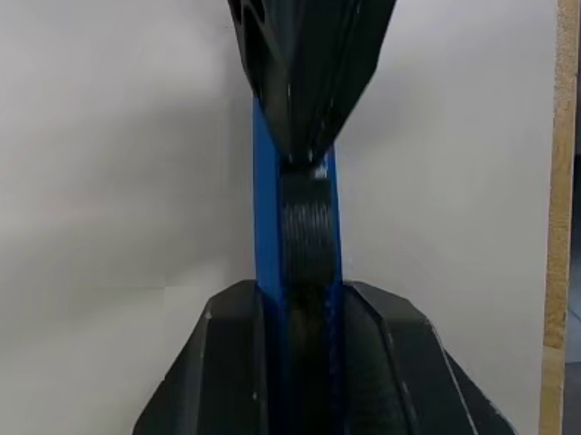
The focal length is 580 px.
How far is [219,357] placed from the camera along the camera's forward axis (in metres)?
0.07

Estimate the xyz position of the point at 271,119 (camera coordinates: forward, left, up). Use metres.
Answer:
(0.096, 0.003, 0.016)

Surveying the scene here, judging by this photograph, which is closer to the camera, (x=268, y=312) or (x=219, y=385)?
(x=219, y=385)

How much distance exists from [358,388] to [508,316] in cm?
6.2

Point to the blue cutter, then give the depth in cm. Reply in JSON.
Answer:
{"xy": [297, 350], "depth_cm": 8.8}

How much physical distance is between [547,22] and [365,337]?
117mm

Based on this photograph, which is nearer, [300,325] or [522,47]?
[300,325]

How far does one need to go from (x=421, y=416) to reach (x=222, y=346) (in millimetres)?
25

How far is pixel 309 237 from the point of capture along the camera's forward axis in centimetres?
9.5

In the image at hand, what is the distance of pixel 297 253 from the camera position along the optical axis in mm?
93

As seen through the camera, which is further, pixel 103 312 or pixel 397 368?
pixel 103 312

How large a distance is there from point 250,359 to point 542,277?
0.293 feet

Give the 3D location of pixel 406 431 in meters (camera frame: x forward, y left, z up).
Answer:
(0.061, -0.013, -0.023)

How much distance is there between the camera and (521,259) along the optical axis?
0.13 m

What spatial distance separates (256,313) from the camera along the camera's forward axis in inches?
3.08

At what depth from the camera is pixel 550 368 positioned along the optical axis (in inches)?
4.93

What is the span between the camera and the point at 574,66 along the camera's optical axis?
150 millimetres

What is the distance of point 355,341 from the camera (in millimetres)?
84
